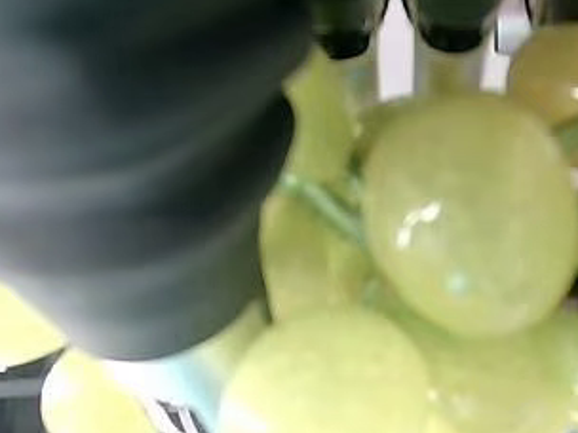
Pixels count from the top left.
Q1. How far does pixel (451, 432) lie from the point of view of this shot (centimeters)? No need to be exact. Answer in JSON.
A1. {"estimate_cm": 9}

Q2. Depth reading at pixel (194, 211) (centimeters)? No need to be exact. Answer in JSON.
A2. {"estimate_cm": 7}

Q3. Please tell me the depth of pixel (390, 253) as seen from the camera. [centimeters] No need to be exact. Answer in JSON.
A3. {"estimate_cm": 8}

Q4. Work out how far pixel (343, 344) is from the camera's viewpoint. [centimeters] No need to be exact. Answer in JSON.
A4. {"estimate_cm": 8}

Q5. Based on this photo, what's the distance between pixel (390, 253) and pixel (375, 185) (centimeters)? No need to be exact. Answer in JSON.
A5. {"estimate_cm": 1}

